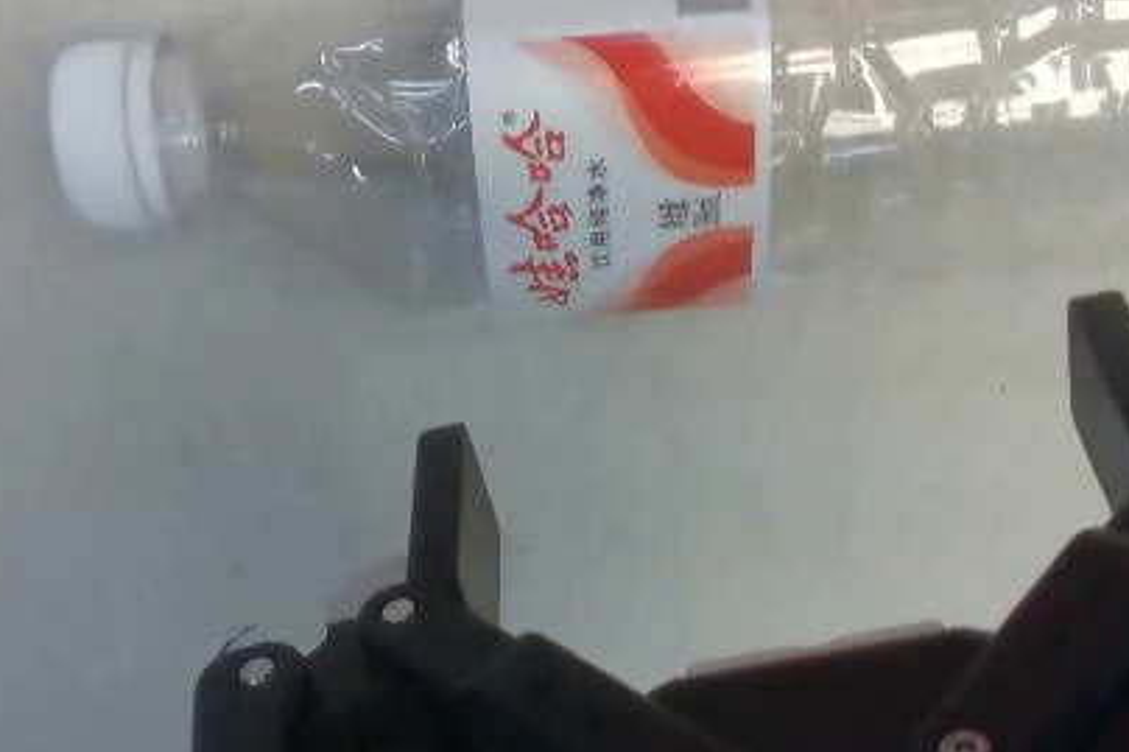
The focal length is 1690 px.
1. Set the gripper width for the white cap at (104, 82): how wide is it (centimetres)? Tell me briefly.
The white cap at (104, 82) is roughly 1.7cm across.
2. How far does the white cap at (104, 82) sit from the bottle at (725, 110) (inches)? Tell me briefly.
The estimated distance from the white cap at (104, 82) to the bottle at (725, 110) is 4.2in.
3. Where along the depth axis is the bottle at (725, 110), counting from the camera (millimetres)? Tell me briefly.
The distance from the camera to the bottle at (725, 110) is 272mm.
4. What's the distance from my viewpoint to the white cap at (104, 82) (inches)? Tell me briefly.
The camera sees the white cap at (104, 82) at a depth of 11.4in.
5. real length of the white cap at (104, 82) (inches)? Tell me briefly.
Physically, the white cap at (104, 82) is about 1.2in in length.
